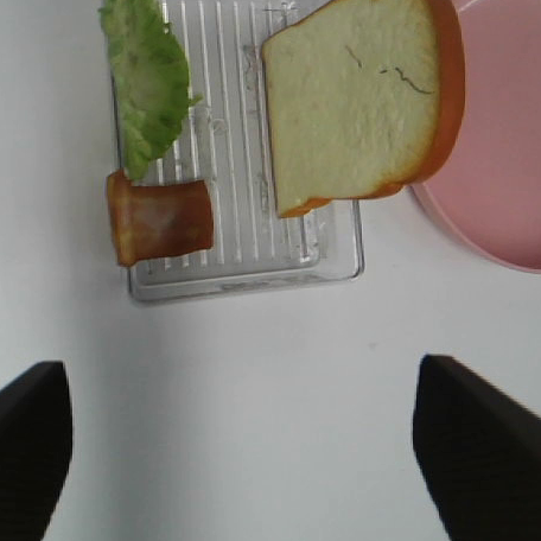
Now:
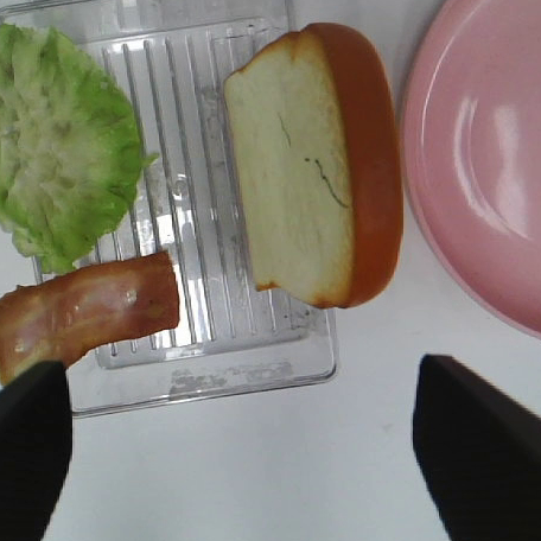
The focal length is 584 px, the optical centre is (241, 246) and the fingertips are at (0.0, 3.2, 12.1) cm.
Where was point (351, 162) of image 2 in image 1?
[440, 57]
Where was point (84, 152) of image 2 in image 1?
[145, 84]
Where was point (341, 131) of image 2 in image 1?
[430, 36]
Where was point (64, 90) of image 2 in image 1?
[135, 26]
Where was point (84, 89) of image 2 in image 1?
[150, 29]
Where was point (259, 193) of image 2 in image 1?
[302, 124]
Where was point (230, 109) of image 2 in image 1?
[271, 63]
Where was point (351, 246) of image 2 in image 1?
[433, 123]
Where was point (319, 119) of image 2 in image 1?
[404, 34]
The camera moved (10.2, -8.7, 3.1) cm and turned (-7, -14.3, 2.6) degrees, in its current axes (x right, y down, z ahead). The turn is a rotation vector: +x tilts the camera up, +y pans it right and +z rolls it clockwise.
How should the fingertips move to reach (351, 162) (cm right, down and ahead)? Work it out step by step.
Match in image 1: (440, 57)
Lens distortion: small
With the camera's turn undone = (440, 57) rotated by (7, 14.3, -2.6) degrees = (626, -72)
Shift in x = 626 − 351 = 275 px
Pixels from centre = 626 − 241 = 385 px
Depth = (focal length × move right − pixels from centre × move ahead) / shift = (584 × 10.2 − 385 × 3.1) / 275 = (5956.8 − 1193.5) / 275 = 4763.3 / 275 = 17.3 cm
Right of the camera = (x − centre x) × depth / focal length = (351 − 241) × 17.3 / 584 = 3.3 cm
Down from the camera = (y − centre y) × depth / focal length = (162 − 246) × 17.3 / 584 = -2.5 cm
Offset = (right, down, depth) − fingertips = (3.3, -2.5, 17.3) − (0.0, 3.2, 12.1) = (3.3, -5.7, 5.2) cm
Between the fingers? no
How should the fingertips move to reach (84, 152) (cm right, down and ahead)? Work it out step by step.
Match in image 1: (145, 84)
Lens distortion: small
With the camera's turn undone = (145, 84) rotated by (7, 14.3, -2.6) degrees = (282, 8)
Shift in x = 282 − 84 = 198 px
Pixels from centre = 282 − 241 = 41 px
Depth = (focal length × move right − pixels from centre × move ahead) / shift = (584 × 10.2 − 41 × 3.1) / 198 = (5956.8 − 127.1) / 198 = 5829.7 / 198 = 29.4 cm
Right of the camera = (x − centre x) × depth / focal length = (84 − 241) × 29.4 / 584 = -7.9 cm
Down from the camera = (y − centre y) × depth / focal length = (152 − 246) × 29.4 / 584 = -4.7 cm
Offset = (right, down, depth) − fingertips = (-7.9, -4.7, 29.4) − (0.0, 3.2, 12.1) = (-7.9, -7.9, 17.3) cm
Between the fingers? no
